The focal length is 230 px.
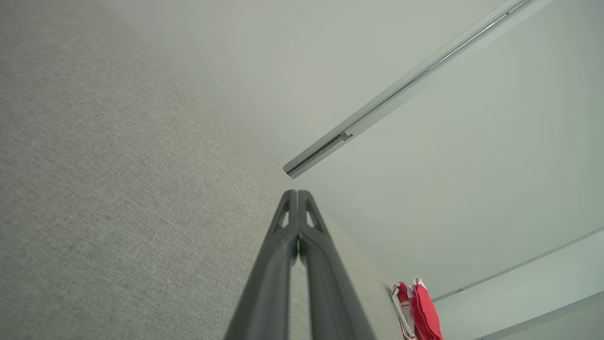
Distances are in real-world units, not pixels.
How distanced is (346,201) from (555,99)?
0.754 m

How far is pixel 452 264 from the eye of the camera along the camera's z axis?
109.3 centimetres

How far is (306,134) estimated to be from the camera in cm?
78.0

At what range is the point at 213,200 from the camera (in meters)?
0.257

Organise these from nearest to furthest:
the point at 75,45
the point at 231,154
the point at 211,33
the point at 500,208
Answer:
the point at 75,45, the point at 231,154, the point at 211,33, the point at 500,208

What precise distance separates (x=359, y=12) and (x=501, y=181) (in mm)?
795

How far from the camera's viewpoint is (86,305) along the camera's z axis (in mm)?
131

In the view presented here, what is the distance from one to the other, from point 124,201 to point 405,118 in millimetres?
762

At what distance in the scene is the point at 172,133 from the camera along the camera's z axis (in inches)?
10.60

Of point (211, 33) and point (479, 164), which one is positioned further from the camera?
point (479, 164)

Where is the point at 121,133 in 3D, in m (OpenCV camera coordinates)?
(-0.169, -0.044, 0.213)

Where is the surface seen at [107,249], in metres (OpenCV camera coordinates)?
(-0.134, 0.047, 0.155)

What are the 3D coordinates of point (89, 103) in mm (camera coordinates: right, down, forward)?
(-193, -70, 203)

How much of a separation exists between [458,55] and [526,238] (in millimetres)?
919

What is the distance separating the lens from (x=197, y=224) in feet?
0.733

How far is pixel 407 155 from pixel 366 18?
1.452 feet

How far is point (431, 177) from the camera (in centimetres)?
85.0

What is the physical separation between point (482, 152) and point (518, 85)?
22.8 cm

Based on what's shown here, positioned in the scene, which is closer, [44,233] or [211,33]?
[44,233]

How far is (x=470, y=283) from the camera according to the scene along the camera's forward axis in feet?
3.840

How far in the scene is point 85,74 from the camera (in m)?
0.218

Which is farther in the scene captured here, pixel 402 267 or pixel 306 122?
pixel 402 267

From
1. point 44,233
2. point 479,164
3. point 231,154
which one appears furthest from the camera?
point 479,164
